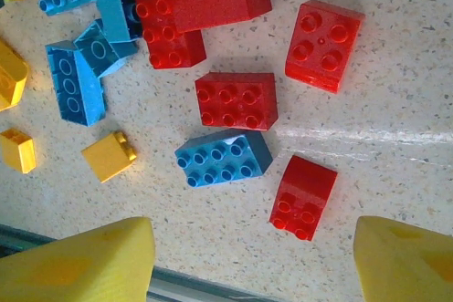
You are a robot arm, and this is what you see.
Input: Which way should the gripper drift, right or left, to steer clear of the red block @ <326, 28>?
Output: left
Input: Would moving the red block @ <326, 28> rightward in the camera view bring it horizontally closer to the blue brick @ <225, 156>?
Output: no
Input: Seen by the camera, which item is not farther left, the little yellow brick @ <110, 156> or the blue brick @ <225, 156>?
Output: the blue brick
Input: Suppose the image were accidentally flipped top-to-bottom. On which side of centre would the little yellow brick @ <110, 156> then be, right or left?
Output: left
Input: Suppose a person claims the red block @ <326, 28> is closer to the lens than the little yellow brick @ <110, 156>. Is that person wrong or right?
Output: right
